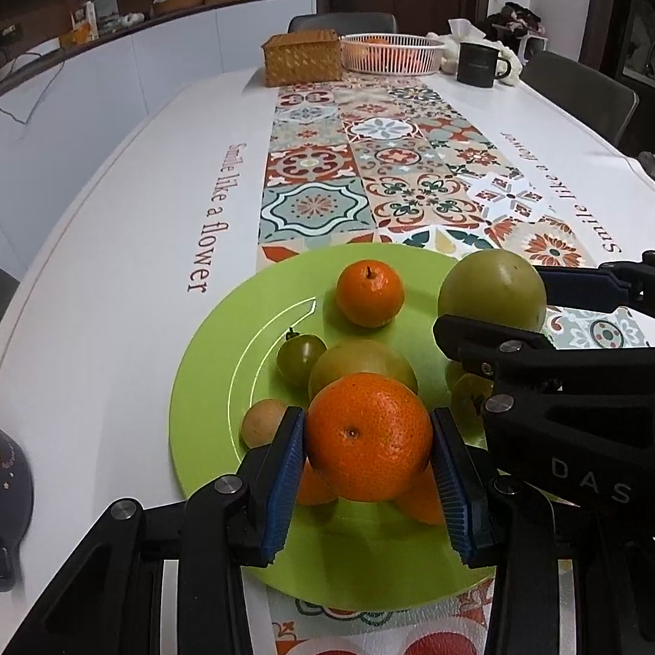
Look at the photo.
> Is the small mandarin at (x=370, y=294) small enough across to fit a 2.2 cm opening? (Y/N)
N
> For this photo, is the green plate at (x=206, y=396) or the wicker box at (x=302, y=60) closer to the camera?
green plate
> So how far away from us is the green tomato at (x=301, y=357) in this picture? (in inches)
7.3
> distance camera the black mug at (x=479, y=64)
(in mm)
602
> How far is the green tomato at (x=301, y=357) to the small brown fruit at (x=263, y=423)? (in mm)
40
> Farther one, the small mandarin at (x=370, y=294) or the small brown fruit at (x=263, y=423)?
small mandarin
